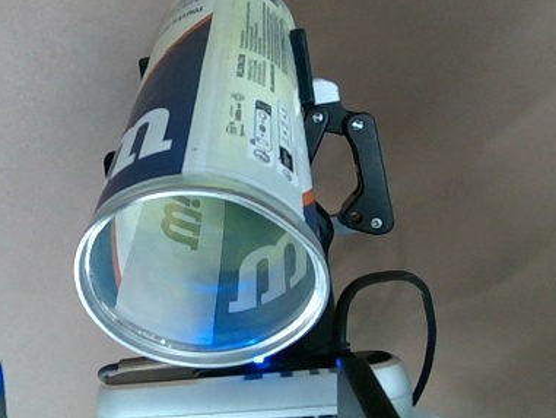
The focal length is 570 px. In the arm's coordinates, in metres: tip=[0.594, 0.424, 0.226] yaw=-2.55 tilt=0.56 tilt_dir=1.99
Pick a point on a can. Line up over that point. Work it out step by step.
Can: at (203, 271)
Where the gripper would land: (197, 209)
Gap right in the image ≈ 0.004 m
Gap up in the image ≈ -0.010 m
Image right, in the arm's axes = (cos(yaw), sin(yaw)) = (cos(-2.55), sin(-2.55)) = (-0.830, -0.558)
Image up, in the arm's axes = (-sin(yaw), cos(yaw)) = (0.558, -0.830)
Move = gap right * image right + gap up * image up = 0.004 * (-0.830, -0.558) + (-0.010) * (0.558, -0.830) = (-0.009, 0.006) m
New position = tip + move = (0.594, 0.424) + (-0.009, 0.006) = (0.585, 0.430) m
Length of the move = sqrt((-0.009)^2 + 0.006^2) = 0.011 m
Lined up to begin with (within 0.02 m)? 0.011 < 0.02, so yes
